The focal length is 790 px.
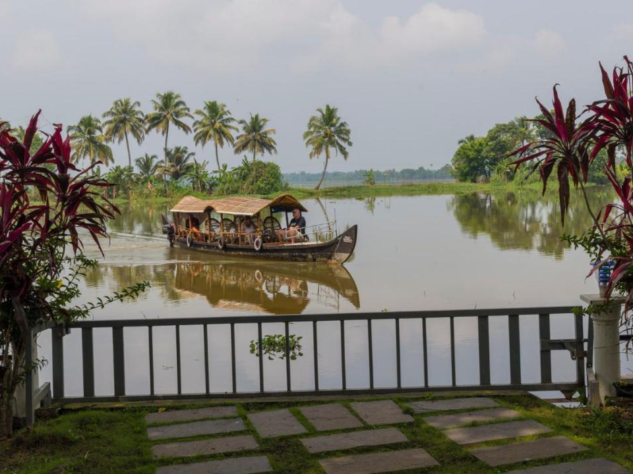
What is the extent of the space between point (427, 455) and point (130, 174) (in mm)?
59001

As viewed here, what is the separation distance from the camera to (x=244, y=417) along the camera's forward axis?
4.93m

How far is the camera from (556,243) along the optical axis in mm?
23429

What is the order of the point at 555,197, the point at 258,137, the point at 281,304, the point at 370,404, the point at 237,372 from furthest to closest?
1. the point at 258,137
2. the point at 555,197
3. the point at 281,304
4. the point at 237,372
5. the point at 370,404

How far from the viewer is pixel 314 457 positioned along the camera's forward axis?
4150 millimetres

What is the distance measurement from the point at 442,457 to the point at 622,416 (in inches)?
47.1

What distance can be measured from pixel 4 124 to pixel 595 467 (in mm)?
3849

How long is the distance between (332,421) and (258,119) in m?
61.2

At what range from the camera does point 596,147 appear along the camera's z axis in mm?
4342

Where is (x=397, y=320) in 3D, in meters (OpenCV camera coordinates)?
(0.55, 0.57, 5.38)

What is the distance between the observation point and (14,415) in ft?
16.1

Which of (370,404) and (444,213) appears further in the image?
(444,213)

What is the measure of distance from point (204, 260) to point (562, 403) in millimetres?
18484

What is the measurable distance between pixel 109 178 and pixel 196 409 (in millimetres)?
54307

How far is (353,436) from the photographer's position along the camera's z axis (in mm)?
4473

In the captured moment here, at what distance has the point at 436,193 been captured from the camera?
63.1 meters

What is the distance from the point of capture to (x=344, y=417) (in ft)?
15.9

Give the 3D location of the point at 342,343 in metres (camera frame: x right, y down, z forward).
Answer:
(0.18, 0.72, 5.37)

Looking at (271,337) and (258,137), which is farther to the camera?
(258,137)

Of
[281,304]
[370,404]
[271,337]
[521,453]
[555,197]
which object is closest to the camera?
[521,453]

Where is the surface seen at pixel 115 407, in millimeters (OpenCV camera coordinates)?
(-1314, 1113, 5194)

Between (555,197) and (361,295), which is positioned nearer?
(361,295)

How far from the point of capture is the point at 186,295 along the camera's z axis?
16877mm
